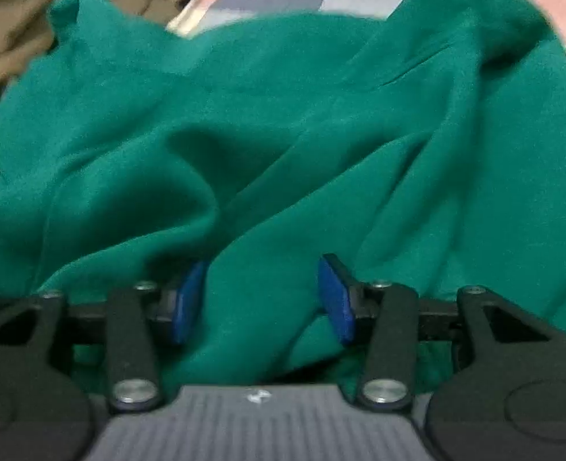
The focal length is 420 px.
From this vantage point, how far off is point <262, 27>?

29.3cm

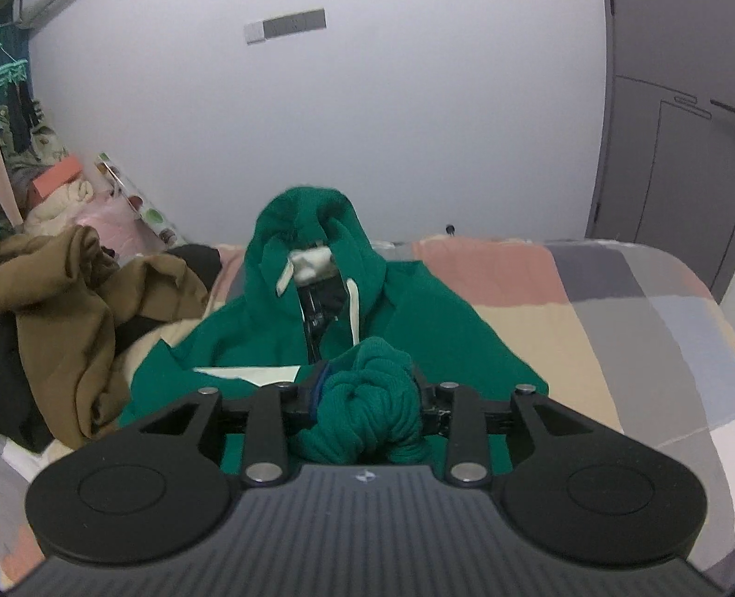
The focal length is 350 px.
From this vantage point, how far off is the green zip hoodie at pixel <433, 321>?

42.6cm

